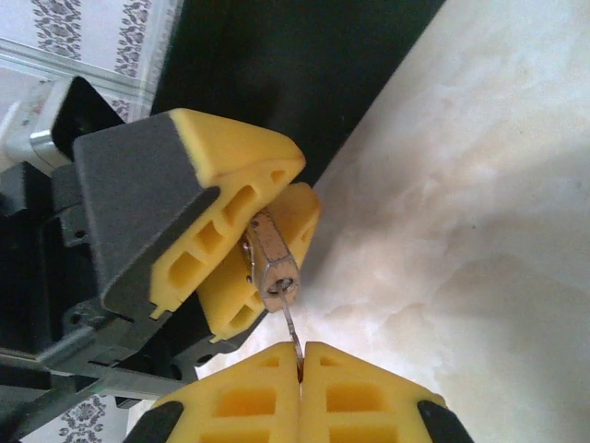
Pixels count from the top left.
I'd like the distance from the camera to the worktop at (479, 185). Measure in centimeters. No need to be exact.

11 cm.

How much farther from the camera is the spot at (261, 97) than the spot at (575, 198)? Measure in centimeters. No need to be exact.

6 cm.

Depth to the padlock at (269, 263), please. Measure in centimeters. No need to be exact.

10 cm.

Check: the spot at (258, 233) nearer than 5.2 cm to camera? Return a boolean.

False

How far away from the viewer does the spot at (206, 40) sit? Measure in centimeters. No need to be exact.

12 cm.

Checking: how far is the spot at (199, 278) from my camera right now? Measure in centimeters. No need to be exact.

10 cm.

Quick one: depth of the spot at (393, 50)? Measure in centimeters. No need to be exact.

14 cm.

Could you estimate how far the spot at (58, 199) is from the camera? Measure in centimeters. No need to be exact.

11 cm.

